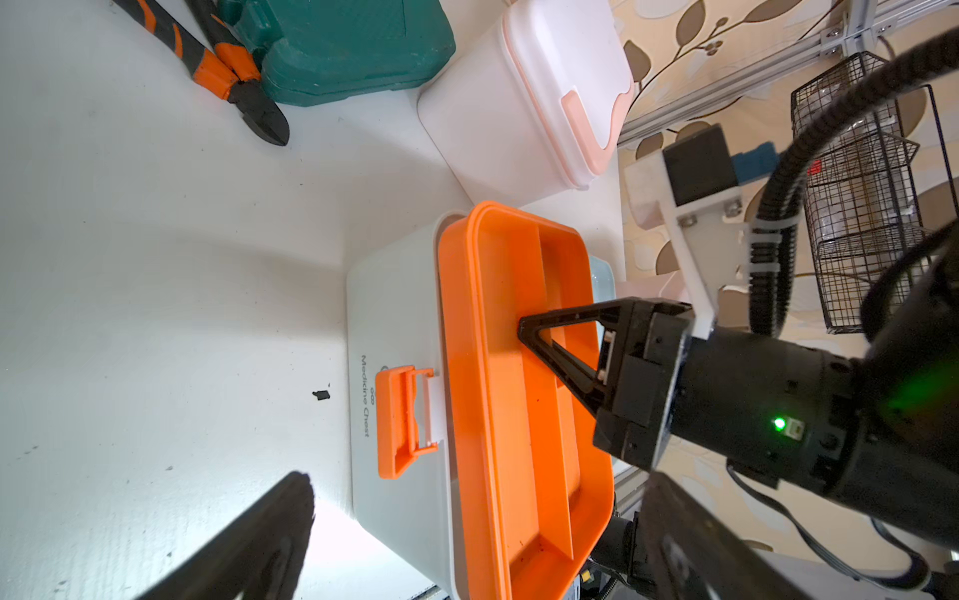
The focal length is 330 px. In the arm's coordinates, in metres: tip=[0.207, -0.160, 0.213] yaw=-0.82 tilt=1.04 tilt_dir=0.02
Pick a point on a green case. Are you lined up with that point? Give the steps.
Green case: at (331, 51)
Where the gripper would land if lowered straight down: (255, 426)
Offset right in the picture: about -0.001 m
Offset up in the picture: about 0.241 m
Picture right, in the arm's axes = (cos(yaw), sin(yaw)) = (cos(-0.82), sin(-0.82)) = (0.682, -0.731)
Picture up, in the arm's axes = (-sin(yaw), cos(yaw)) = (0.731, 0.682)
Move = offset right * picture right + offset up * picture up = -0.001 * (0.682, -0.731) + 0.241 * (0.731, 0.682) = (0.175, 0.165) m
Goal = tip + move = (0.207, -0.160) + (0.175, 0.165) = (0.382, 0.005) m
Length of the move = sqrt(0.175^2 + 0.165^2) = 0.241 m
Lined up (within 0.02 m)? 0.241 >= 0.02, so no
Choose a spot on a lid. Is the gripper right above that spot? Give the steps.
Lid: at (564, 48)
Where the gripper would land if lowered straight down: (255, 426)
Offset right in the picture: about 0.140 m
Offset up in the picture: about 0.279 m
Picture right, in the arm's axes = (cos(yaw), sin(yaw)) = (cos(-0.82), sin(-0.82)) = (0.682, -0.731)
Picture up, in the arm's axes = (-sin(yaw), cos(yaw)) = (0.731, 0.682)
Move = offset right * picture right + offset up * picture up = 0.140 * (0.682, -0.731) + 0.279 * (0.731, 0.682) = (0.299, 0.088) m
Goal = tip + move = (0.207, -0.160) + (0.299, 0.088) = (0.506, -0.072) m
Length of the move = sqrt(0.299^2 + 0.088^2) = 0.312 m
Lined up (within 0.02 m)? 0.312 >= 0.02, so no
